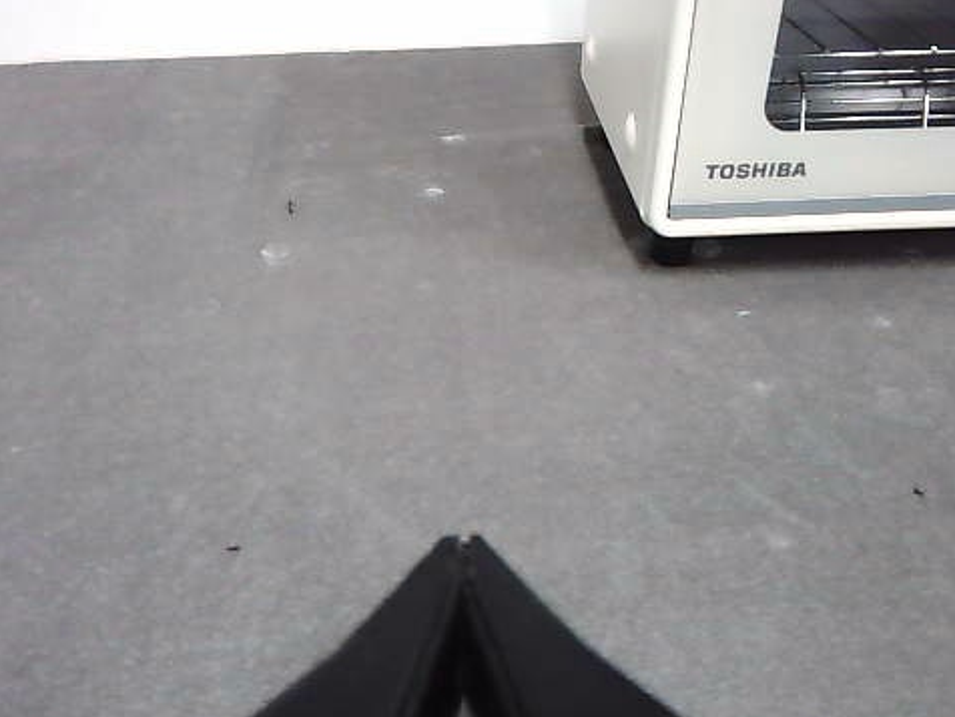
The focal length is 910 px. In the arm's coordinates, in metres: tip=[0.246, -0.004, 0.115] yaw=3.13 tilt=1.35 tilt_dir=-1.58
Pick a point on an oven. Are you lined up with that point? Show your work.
Oven: at (781, 95)
Going straight down, the gripper lands: below the image
Offset right in the image: about 0.124 m
Offset up in the image: about 0.272 m
Image right, in the arm's axes = (cos(yaw), sin(yaw)) = (cos(3.13), sin(3.13)) = (-1.000, 0.012)
Image up, in the arm's axes = (-sin(yaw), cos(yaw)) = (-0.012, -1.000)
Move = offset right * image right + offset up * image up = 0.124 * (-1.000, 0.012) + 0.272 * (-0.012, -1.000) = (-0.127, -0.271) m
Target = tip + move = (0.246, -0.004) + (-0.127, -0.271) = (0.119, -0.275) m
Length of the move = sqrt((-0.127)^2 + (-0.271)^2) = 0.299 m
Lined up (within 0.02 m)? 0.299 >= 0.02, so no
